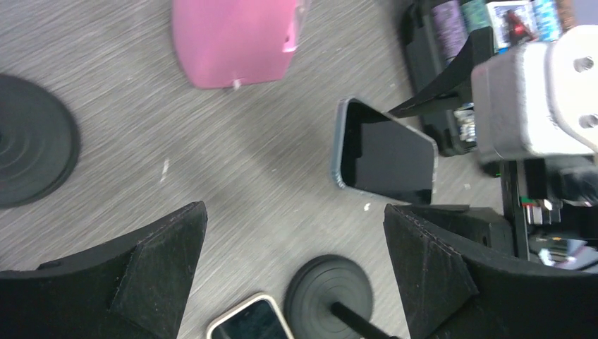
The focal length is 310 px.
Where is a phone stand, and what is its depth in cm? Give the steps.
Position in the image: (40, 141)
Endpoints: (40, 87), (40, 198)
Span in the image = 198 - 87 = 111 px
True span ≈ 9.5 cm
Depth = focal length * true span / span in the image = 310 * 9.5 / 111 = 26.5 cm
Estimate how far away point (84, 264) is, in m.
0.072
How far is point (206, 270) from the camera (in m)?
0.313
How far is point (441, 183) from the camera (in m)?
0.443
